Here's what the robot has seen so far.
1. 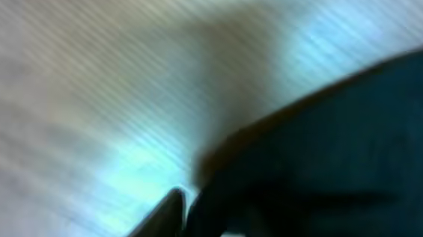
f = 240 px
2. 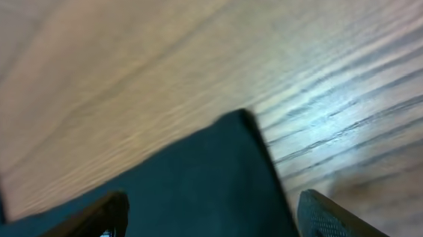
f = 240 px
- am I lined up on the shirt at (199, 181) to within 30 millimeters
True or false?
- False.
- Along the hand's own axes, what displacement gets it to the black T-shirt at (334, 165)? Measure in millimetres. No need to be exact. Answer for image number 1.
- Right: 47 millimeters; up: 14 millimeters; forward: 5 millimeters.
